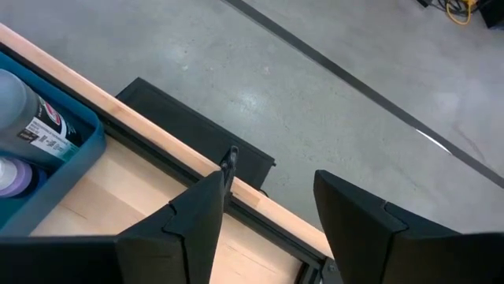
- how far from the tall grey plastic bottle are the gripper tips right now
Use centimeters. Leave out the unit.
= 20.1
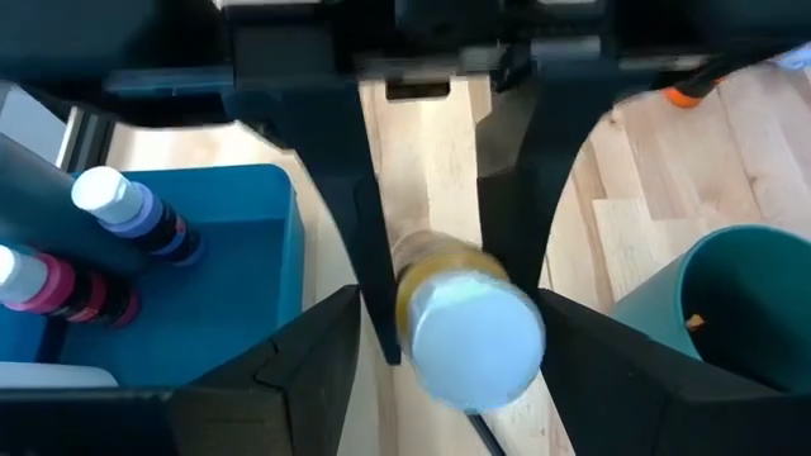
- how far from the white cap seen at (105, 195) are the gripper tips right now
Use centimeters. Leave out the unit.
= 21.3
